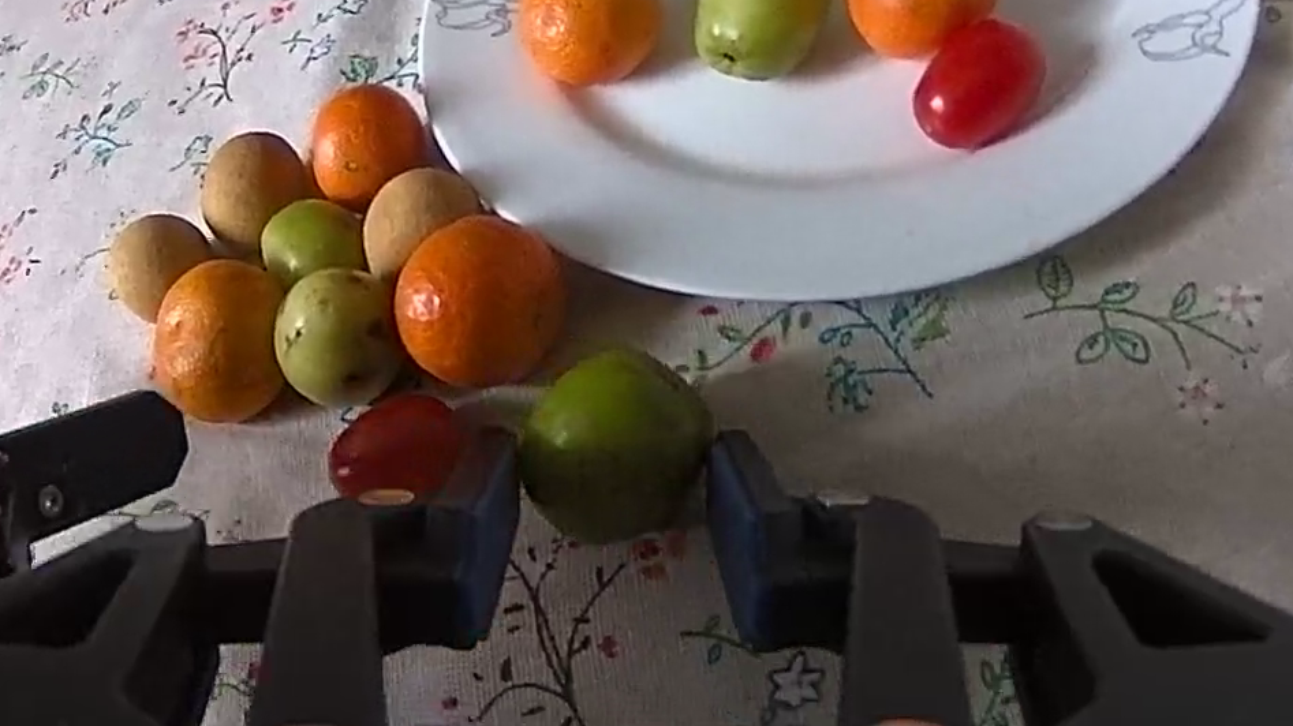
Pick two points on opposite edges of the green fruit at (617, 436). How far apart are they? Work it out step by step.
Real size ≈ 2.9 cm
Opposite edges: (568, 534), (656, 360)
Size in pixels = √((656 − 568)² + (534 − 360)²) = 195 px
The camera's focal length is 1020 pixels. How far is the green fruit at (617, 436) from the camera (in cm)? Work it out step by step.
Distance from the camera = focal length × real size ÷ size in pixels = 1020 × 2.9 ÷ 195 = 15.2 cm
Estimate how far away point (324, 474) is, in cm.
20.0
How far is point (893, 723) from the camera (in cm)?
6.0
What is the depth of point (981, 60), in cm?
18.7
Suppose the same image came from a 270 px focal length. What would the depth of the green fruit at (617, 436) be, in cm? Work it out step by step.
Distance from the camera = focal length × real size ÷ size in pixels = 270 × 2.9 ÷ 195 = 4.0 cm
